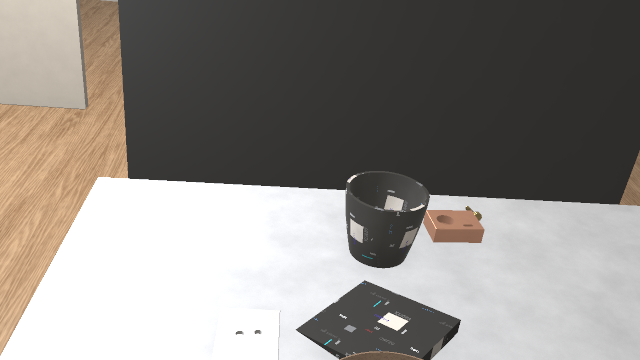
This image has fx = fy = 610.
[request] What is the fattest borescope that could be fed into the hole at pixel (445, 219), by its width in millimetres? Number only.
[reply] 23
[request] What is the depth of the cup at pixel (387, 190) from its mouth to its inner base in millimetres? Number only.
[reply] 78
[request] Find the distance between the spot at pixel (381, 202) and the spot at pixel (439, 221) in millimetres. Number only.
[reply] 94
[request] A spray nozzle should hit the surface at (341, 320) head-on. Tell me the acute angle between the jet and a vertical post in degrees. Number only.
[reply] 8
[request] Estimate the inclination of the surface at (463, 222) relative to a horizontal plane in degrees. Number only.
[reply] 2
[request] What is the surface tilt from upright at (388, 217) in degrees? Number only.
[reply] 3
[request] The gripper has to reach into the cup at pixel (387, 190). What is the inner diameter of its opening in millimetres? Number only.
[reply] 89
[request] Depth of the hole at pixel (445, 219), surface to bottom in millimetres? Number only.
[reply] 11
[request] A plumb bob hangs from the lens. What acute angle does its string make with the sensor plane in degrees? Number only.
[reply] 28
